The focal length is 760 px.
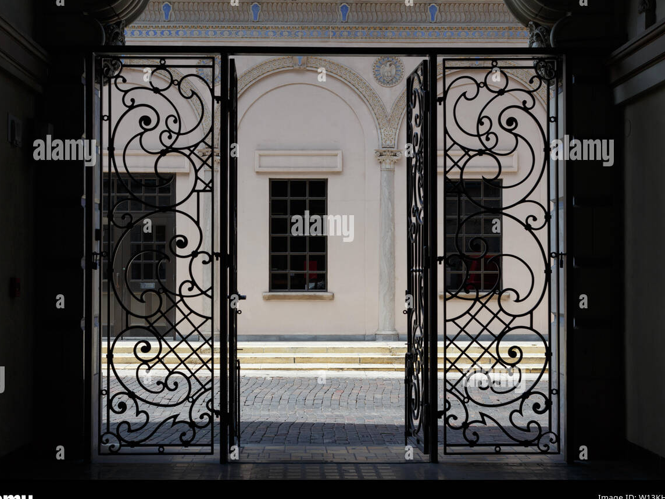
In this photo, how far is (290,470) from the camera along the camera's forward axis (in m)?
4.82

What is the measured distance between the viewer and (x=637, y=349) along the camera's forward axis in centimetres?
483

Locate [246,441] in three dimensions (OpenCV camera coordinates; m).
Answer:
(-0.69, 1.54, 6.08)

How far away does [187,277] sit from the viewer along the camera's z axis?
1227cm

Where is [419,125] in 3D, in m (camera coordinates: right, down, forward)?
(0.63, -0.89, 5.51)

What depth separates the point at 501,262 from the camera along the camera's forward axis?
40.4 feet

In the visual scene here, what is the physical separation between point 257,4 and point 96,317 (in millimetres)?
8387

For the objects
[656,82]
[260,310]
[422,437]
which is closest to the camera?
[656,82]

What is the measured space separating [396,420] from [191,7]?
793 cm

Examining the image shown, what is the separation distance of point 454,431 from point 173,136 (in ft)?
22.9

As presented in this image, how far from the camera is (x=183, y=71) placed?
465 inches

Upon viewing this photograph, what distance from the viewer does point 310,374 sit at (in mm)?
10472

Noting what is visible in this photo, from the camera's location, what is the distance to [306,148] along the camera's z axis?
12.3 meters

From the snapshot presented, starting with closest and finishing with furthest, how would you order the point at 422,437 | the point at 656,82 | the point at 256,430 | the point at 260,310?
the point at 656,82
the point at 422,437
the point at 256,430
the point at 260,310

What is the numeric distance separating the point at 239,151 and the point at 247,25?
2.03m

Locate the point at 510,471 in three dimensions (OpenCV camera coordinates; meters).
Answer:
(1.10, 1.38, 4.73)

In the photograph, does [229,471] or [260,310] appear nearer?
[229,471]

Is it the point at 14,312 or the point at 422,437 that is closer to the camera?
the point at 14,312

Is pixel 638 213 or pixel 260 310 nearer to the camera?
pixel 638 213

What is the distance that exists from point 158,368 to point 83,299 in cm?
577

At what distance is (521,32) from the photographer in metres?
12.3

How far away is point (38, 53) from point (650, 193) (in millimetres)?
3867

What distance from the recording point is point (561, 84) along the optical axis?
5183 mm
